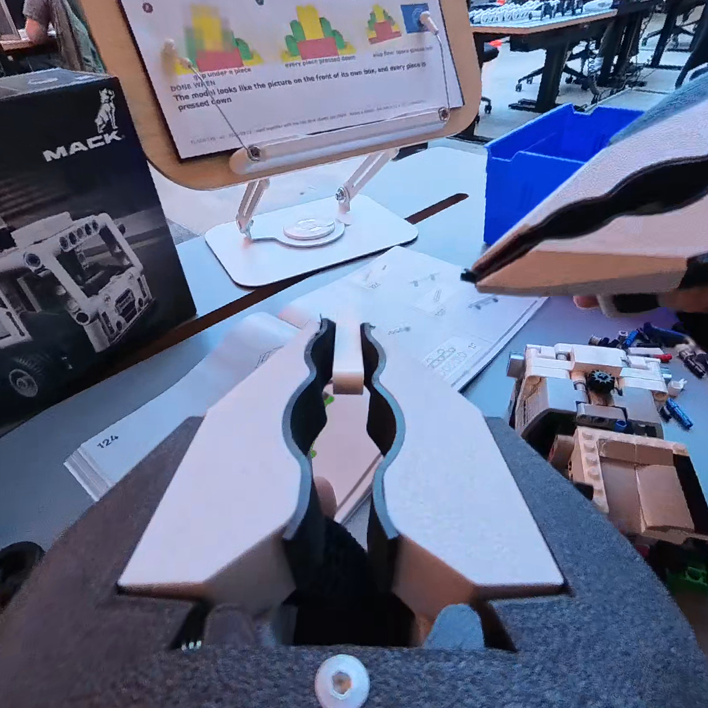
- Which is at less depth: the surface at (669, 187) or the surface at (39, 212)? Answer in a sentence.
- Comparing how far the surface at (669, 187) and the surface at (39, 212) are from the camera, the nearer is the surface at (669, 187).
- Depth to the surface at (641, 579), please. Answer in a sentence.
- The range from the camera to the surface at (641, 579) is 6.3 centimetres.
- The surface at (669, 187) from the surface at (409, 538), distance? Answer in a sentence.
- The distance of the surface at (669, 187) from the surface at (409, 538) is about 16.6 centimetres.
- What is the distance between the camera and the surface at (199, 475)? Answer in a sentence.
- The surface at (199, 475) appears at a camera distance of 8.0 centimetres.
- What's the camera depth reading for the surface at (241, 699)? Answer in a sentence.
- The surface at (241, 699) lies at roughly 4.6 centimetres from the camera.
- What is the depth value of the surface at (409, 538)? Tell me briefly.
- The depth of the surface at (409, 538) is 6.9 centimetres.
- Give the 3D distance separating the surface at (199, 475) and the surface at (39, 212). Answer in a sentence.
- Going straight from the surface at (199, 475) to the surface at (39, 212) covers 29.5 centimetres.
